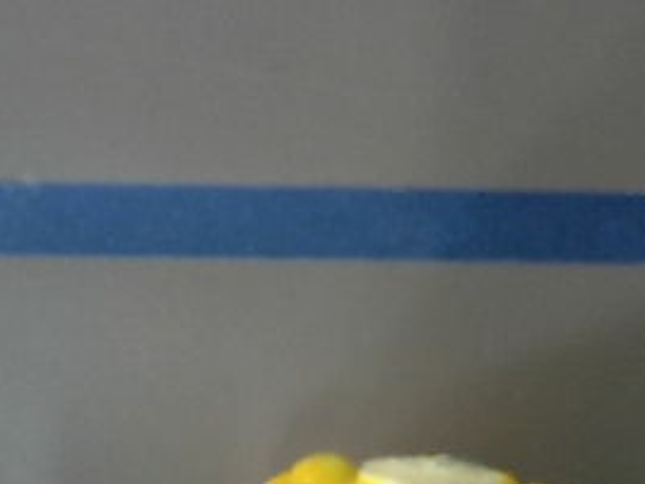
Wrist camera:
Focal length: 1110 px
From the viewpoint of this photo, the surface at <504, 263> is 16 centimeters away.
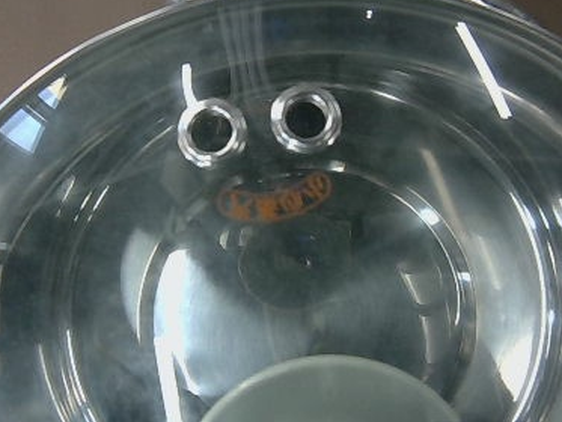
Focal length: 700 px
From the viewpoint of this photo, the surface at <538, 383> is 22 centimeters away.
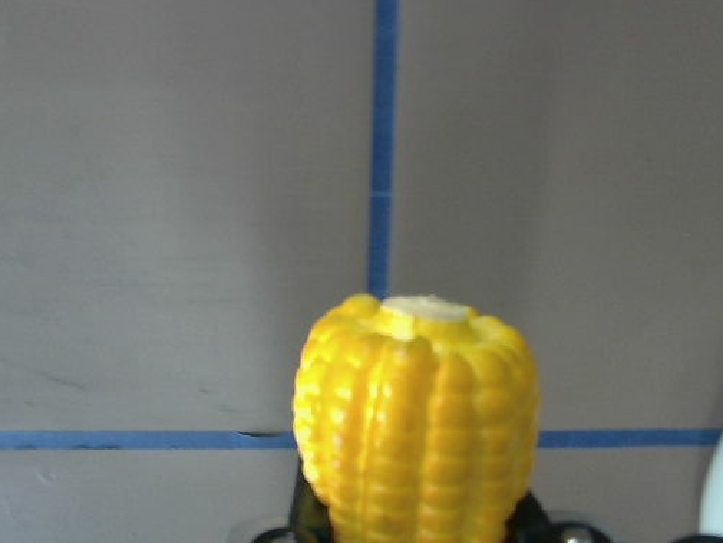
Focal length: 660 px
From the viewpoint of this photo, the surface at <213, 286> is 30 centimeters away.
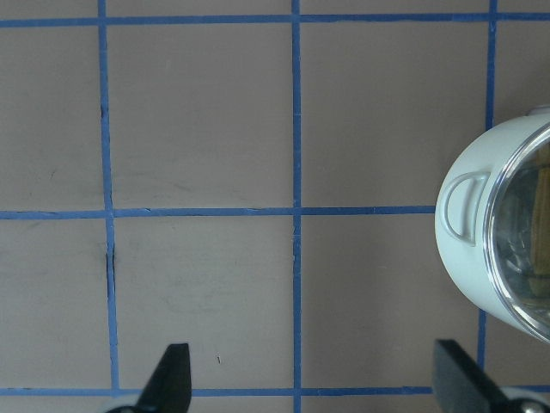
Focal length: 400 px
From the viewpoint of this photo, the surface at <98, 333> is 52 centimeters away.
